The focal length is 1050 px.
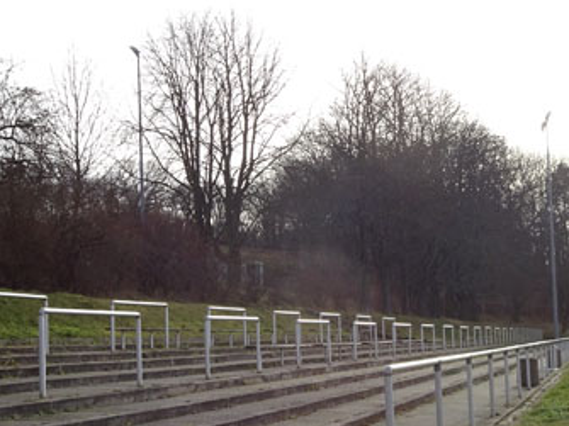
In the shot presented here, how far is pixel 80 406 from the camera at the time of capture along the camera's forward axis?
1117 cm

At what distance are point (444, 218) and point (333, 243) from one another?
7905mm

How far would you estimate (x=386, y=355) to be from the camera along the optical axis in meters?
28.1

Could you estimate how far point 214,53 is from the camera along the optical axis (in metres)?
43.6

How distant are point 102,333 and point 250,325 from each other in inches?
378

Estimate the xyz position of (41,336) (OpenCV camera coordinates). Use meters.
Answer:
(-2.53, 1.29, 10.91)

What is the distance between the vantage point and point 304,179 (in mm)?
49577

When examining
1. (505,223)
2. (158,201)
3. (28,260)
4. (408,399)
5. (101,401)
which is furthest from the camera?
(505,223)

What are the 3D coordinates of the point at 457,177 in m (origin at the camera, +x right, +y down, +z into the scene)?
(9.47, -1.93, 57.62)

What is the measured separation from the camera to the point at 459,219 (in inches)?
2321

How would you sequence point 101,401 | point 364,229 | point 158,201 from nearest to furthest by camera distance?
point 101,401 → point 158,201 → point 364,229

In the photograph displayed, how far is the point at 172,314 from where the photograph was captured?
88.5ft

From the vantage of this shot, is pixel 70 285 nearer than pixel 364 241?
Yes

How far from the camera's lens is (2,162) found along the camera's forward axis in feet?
97.6

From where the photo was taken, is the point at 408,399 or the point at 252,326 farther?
the point at 252,326

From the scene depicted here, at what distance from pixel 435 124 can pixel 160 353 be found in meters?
39.5

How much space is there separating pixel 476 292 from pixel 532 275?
7.84 m

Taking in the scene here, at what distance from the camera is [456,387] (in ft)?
74.9

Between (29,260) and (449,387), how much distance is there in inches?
481

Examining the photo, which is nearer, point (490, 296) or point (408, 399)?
point (408, 399)

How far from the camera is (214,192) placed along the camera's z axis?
42989 mm

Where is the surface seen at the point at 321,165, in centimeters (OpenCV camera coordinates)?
(181, -228, 5088)

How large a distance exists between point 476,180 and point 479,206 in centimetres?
179
